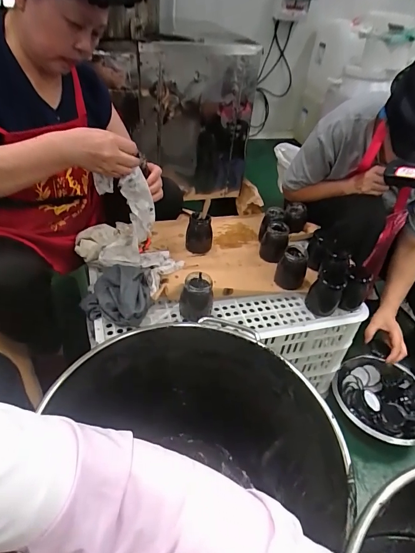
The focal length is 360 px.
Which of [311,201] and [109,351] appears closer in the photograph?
[109,351]

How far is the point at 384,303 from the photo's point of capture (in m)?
0.967

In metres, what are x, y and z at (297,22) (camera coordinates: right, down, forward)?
(0.461, -1.313, 1.881)

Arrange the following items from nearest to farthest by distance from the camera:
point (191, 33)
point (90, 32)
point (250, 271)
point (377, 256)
point (90, 32) → point (250, 271) → point (377, 256) → point (191, 33)

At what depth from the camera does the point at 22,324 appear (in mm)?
876

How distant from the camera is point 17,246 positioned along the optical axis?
2.388 feet

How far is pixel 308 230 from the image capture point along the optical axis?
1.000 metres

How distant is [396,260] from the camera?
982 millimetres

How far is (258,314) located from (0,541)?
2.046ft

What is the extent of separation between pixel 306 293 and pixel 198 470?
1.948ft

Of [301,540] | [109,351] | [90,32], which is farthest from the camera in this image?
[90,32]

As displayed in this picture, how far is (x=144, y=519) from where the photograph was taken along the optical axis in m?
0.250

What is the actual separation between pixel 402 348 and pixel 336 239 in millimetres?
316

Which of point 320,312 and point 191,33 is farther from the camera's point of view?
point 191,33

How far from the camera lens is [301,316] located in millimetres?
790

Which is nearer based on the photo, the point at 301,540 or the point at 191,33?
the point at 301,540

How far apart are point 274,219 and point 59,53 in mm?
582

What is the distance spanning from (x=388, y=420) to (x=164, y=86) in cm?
117.0

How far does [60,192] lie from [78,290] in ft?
1.171

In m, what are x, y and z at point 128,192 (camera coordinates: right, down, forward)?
(-0.151, -0.160, 0.691)

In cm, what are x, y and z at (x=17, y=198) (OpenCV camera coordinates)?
(-41.6, -17.1, 79.2)

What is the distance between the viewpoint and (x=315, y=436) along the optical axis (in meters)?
0.579

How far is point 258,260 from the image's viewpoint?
35.91 inches
